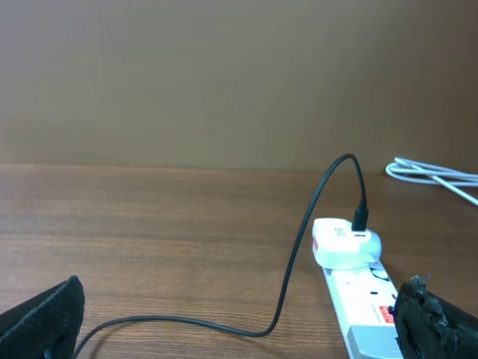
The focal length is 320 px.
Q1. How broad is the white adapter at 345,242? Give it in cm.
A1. 7.0

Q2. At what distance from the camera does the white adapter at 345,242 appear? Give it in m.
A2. 0.344

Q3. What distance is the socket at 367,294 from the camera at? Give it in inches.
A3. 12.5

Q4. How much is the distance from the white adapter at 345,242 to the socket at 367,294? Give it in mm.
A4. 55

